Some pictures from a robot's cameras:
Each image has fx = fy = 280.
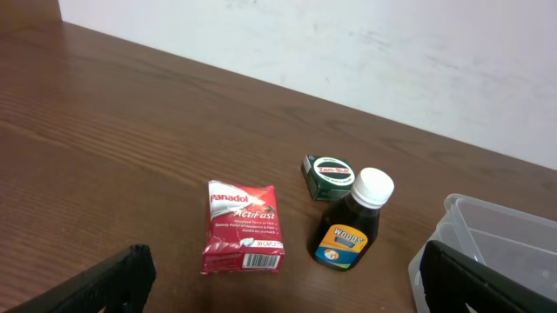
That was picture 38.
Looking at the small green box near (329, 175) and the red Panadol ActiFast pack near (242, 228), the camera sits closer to the red Panadol ActiFast pack.
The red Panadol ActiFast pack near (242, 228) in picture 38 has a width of 6.5 cm.
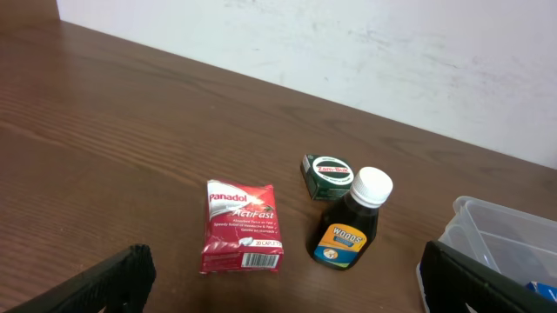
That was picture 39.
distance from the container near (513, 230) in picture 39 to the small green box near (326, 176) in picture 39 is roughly 19.1 cm
